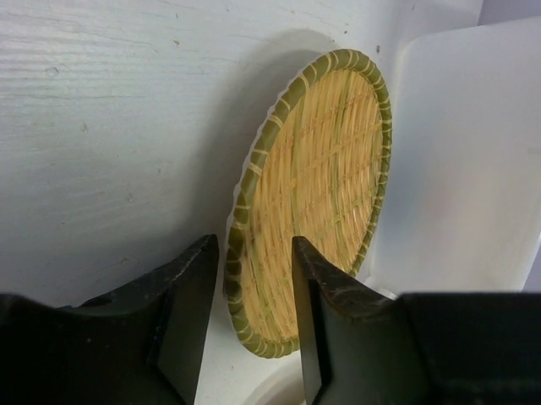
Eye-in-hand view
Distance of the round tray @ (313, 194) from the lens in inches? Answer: 7.9 inches
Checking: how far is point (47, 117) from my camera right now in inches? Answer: 3.4 inches
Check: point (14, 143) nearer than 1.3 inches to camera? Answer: no
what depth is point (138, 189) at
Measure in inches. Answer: 4.5 inches
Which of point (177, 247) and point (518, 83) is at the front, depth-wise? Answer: point (177, 247)
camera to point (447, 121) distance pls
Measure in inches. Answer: 10.2 inches
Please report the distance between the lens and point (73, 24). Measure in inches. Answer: 3.4 inches
